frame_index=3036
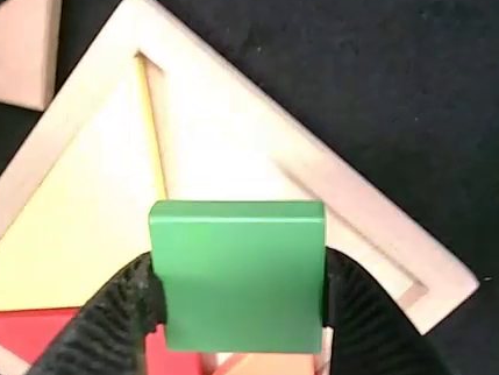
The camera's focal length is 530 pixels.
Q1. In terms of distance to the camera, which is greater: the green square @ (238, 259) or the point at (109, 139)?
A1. point at (109, 139)

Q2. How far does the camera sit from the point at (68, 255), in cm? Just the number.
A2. 15.7

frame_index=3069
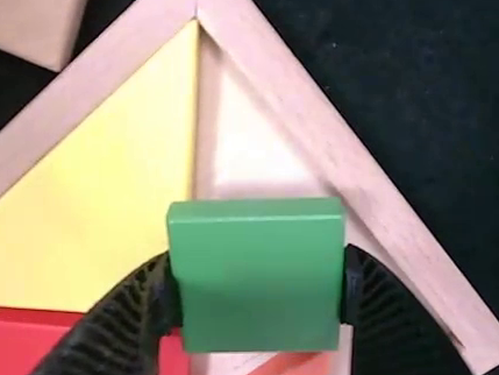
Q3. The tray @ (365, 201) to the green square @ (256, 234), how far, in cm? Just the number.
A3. 2.9

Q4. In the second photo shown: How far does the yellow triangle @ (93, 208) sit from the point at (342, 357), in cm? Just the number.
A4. 7.6

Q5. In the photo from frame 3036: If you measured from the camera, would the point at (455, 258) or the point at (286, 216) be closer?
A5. point at (286, 216)

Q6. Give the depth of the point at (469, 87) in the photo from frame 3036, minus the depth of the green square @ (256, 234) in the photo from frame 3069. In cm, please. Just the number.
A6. 2.8

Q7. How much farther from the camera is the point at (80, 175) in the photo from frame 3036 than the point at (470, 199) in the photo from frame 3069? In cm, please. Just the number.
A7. 2.3

